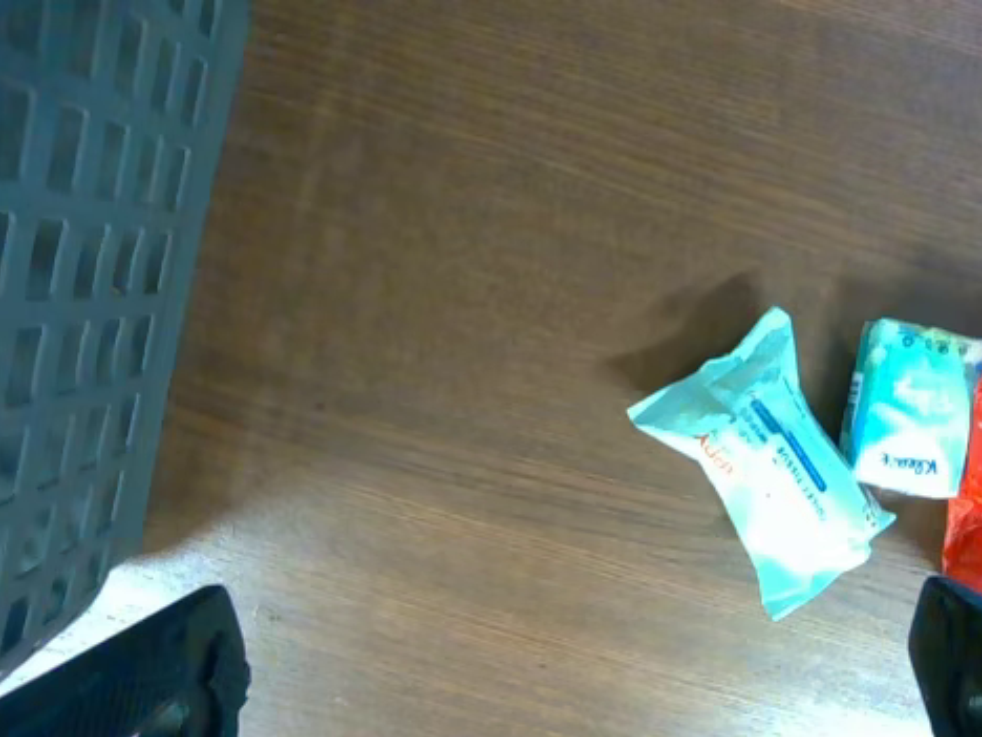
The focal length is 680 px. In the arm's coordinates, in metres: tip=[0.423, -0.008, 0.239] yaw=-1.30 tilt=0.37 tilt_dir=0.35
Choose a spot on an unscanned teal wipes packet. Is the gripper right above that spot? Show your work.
Unscanned teal wipes packet: at (731, 416)
Going straight down, the gripper lands at: (596, 403)
Error right in the image ≈ 0.061 m
Error up in the image ≈ 0.000 m
Image right, in the arm's axes = (cos(yaw), sin(yaw)) = (cos(-1.30), sin(-1.30)) = (0.267, -0.964)
Image up, in the arm's axes = (-sin(yaw), cos(yaw)) = (0.964, 0.267)
Move = error right * image right + error up * image up = 0.061 * (0.267, -0.964) + 0.000 * (0.964, 0.267) = (0.016, -0.059) m
New position = tip + move = (0.423, -0.008) + (0.016, -0.059) = (0.439, -0.067) m
Distance to move = sqrt(0.016^2 + (-0.059)^2) = 0.061 m
Lined up (within 0.02 m)? 0.061 >= 0.02, so no
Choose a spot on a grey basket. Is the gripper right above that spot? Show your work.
Grey basket: at (72, 91)
Going straight down, the gripper lands at: (596, 403)
Error right in the image ≈ -0.169 m
Error up in the image ≈ 0.114 m
Image right, in the arm's axes = (cos(yaw), sin(yaw)) = (cos(-1.30), sin(-1.30)) = (0.267, -0.964)
Image up, in the arm's axes = (-sin(yaw), cos(yaw)) = (0.964, 0.267)
Move = error right * image right + error up * image up = -0.169 * (0.267, -0.964) + 0.114 * (0.964, 0.267) = (0.065, 0.193) m
New position = tip + move = (0.423, -0.008) + (0.065, 0.193) = (0.488, 0.185) m
Distance to move = sqrt(0.065^2 + 0.193^2) = 0.204 m
Lined up (within 0.02 m)? 0.204 >= 0.02, so no
